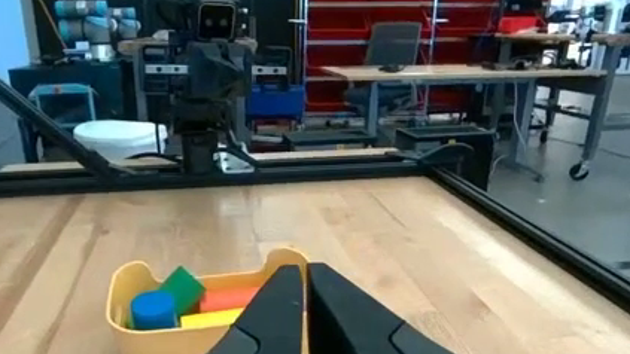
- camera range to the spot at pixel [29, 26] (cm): 396.4
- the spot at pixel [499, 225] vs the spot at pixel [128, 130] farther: spot at pixel [128, 130]
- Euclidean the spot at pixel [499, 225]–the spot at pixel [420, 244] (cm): 12.3
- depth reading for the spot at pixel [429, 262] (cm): 52.3
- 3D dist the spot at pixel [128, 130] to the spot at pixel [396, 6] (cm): 262.2
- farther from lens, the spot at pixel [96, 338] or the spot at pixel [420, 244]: spot at pixel [420, 244]
